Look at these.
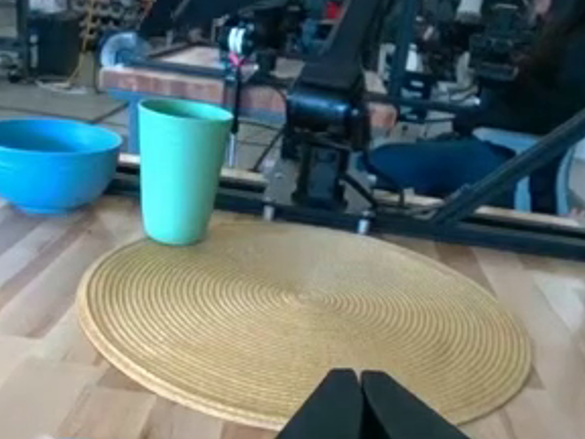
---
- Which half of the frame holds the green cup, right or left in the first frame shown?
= left
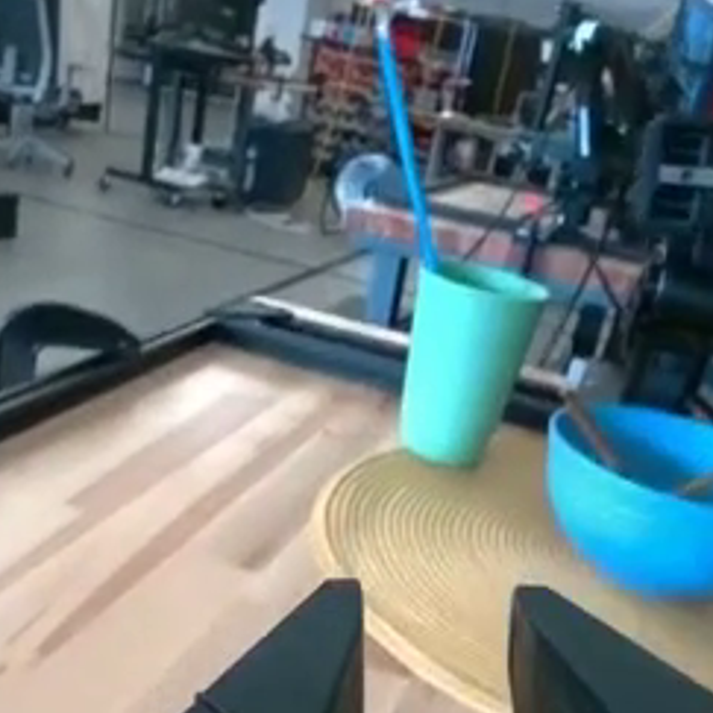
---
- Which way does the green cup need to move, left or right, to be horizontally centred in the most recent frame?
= left
